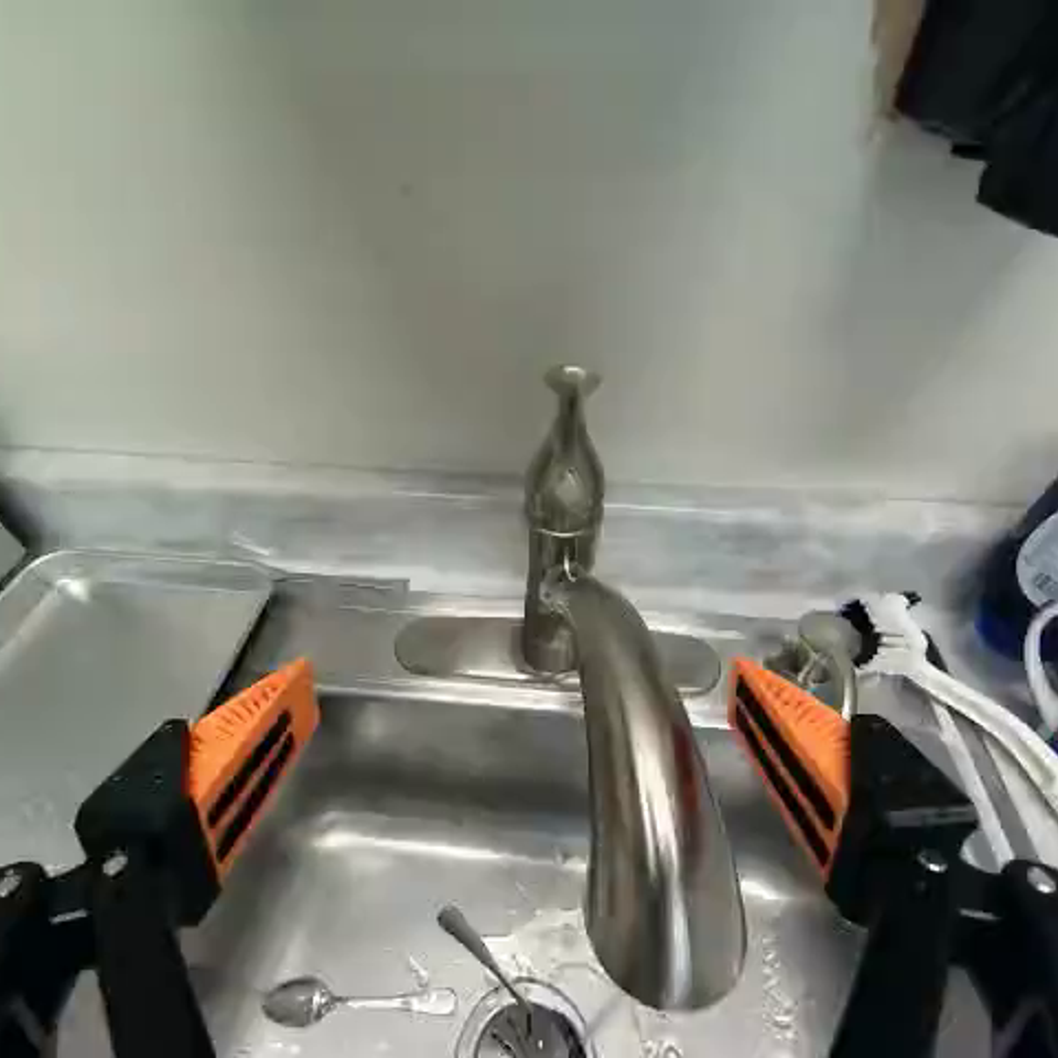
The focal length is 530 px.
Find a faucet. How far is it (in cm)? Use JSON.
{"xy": [662, 880], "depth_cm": 15.5}
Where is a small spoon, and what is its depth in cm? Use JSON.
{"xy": [300, 1001], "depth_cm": 43.8}
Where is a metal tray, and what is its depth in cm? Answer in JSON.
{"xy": [98, 649], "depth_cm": 43.5}
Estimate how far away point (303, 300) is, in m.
0.349
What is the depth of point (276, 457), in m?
0.450
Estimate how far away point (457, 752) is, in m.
0.447
